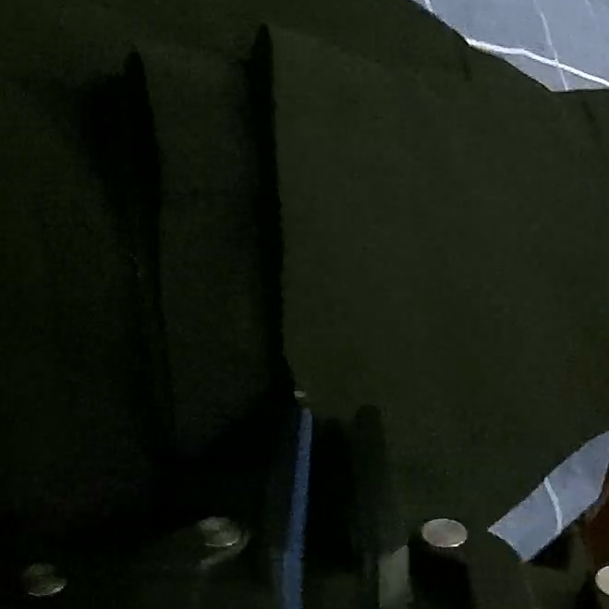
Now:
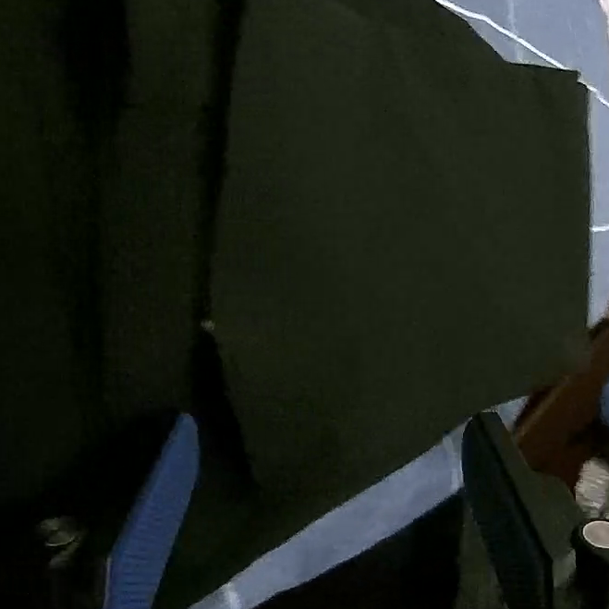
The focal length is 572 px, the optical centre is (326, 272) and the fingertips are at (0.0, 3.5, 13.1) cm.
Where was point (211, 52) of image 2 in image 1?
[242, 126]
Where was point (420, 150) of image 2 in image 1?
[471, 191]
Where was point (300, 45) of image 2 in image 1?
[335, 109]
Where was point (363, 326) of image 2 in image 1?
[436, 371]
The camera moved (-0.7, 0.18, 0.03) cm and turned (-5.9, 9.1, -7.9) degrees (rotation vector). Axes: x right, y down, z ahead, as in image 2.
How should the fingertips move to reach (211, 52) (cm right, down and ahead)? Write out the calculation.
Same point in image 1: (242, 126)
Lens distortion: too large to triangulate
Estimated depth ≈ 12.3 cm
Right of the camera ≈ -2.7 cm
Down from the camera ≈ -5.1 cm
Offset = (right, down, depth) - fingertips = (-2.7, -5.1, 12.3) - (0.0, 3.5, 13.1) = (-2.7, -8.6, -0.8) cm
Would closing now pinch that exact spot? no
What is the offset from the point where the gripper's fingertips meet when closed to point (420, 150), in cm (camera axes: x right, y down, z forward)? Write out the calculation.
Same point in image 1: (471, 191)
Lens distortion: too large to triangulate
Estimated depth ≈ 18.9 cm
Right of the camera ≈ 3.2 cm
Down from the camera ≈ -4.2 cm
Offset = (right, down, depth) - fingertips = (3.2, -4.2, 18.9) - (0.0, 3.5, 13.1) = (3.2, -7.7, 5.8) cm
Would closing now pinch that exact spot? no
